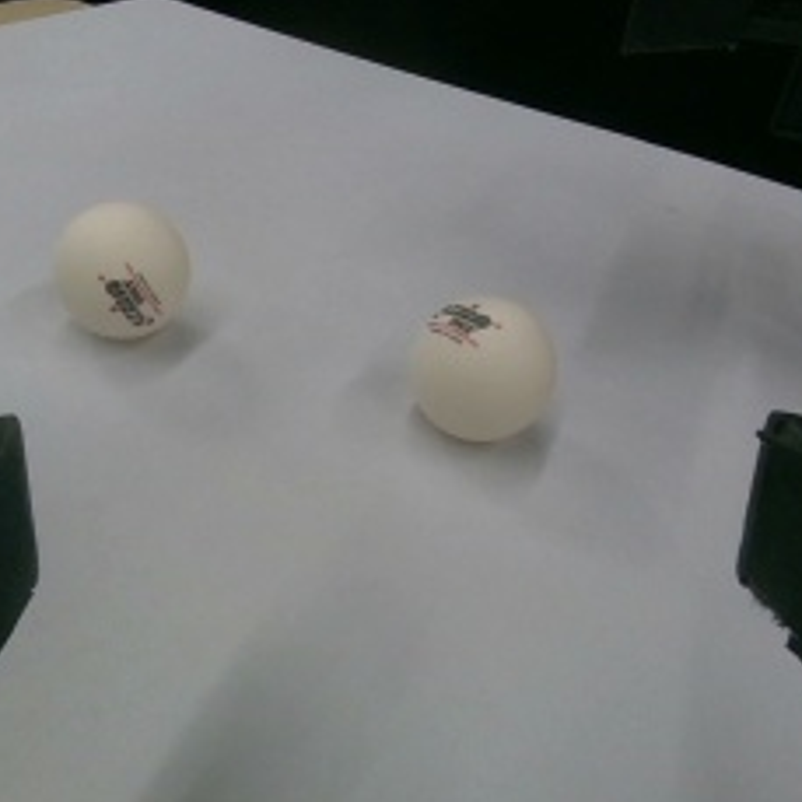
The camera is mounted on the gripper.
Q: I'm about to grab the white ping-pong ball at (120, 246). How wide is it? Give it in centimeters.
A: Approximately 3.6 centimeters
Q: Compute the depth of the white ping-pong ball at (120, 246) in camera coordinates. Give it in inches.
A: Approximately 8.2 inches
